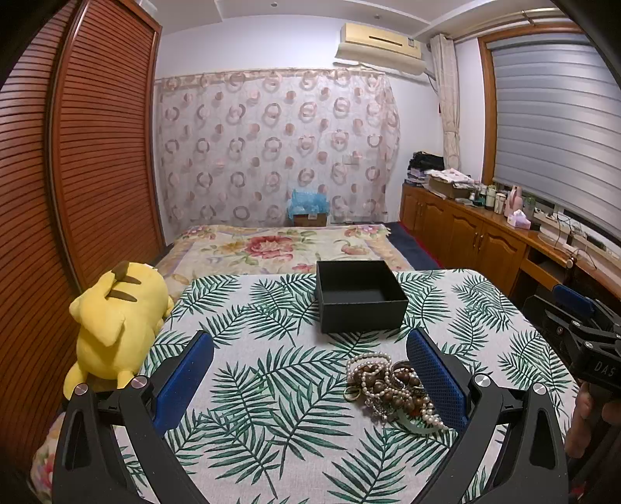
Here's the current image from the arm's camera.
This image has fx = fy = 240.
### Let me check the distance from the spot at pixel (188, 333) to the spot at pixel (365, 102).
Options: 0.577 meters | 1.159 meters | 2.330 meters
2.330 meters

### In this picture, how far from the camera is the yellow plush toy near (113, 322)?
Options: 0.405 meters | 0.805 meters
0.405 meters

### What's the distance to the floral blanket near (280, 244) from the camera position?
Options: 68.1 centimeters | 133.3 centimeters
133.3 centimeters

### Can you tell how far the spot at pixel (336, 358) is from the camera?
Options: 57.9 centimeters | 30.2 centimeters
30.2 centimeters

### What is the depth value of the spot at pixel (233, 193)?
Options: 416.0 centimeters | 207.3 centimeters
207.3 centimeters

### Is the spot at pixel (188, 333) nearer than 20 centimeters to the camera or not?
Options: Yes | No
No

